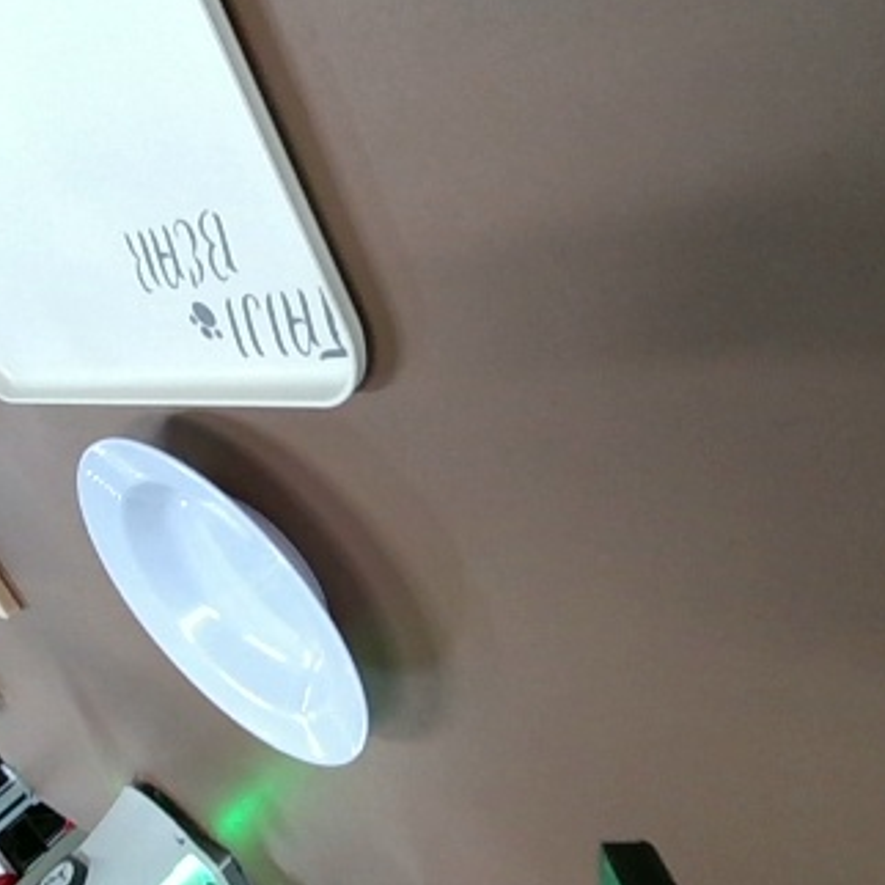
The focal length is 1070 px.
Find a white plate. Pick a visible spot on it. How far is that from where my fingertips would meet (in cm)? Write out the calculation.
Where the fingertips would meet: pixel (288, 858), depth ≈ 16.4 cm
White plate: pixel (215, 584), depth ≈ 62.1 cm
Ahead = object depth - fingertip depth = 62.1 - 16.4 = 45.7 cm
Right of the fingertips ≈ -7.2 cm
Down from the fingertips ≈ 0.6 cm
Distance = √(ahead² + right² + down²) = √(45.7² + (-7.2)² + 0.6²) = 46.3 cm
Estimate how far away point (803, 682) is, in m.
0.354
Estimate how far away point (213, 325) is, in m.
0.475
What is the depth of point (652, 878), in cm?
13.3
